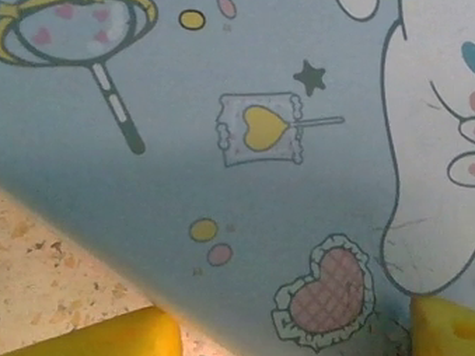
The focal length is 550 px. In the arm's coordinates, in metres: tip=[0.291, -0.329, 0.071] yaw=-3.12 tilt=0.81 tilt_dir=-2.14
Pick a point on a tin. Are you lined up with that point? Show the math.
Tin: at (254, 10)
Going straight down, the gripper lands at: (289, 335)
Error right in the image ~ -0.010 m
Error up in the image ~ 0.055 m
Image right, in the arm's axes = (cos(yaw), sin(yaw)) = (cos(-3.12), sin(-3.12)) = (-1.000, -0.022)
Image up, in the arm's axes = (-sin(yaw), cos(yaw)) = (0.022, -1.000)
Move = error right * image right + error up * image up = -0.010 * (-1.000, -0.022) + 0.055 * (0.022, -1.000) = (0.011, -0.055) m
New position = tip + move = (0.291, -0.329) + (0.011, -0.055) = (0.302, -0.384) m
Length of the move = sqrt(0.011**2 + (-0.055)**2) = 0.056 m
Lined up (within 0.02 m)? 0.056 >= 0.02, so no
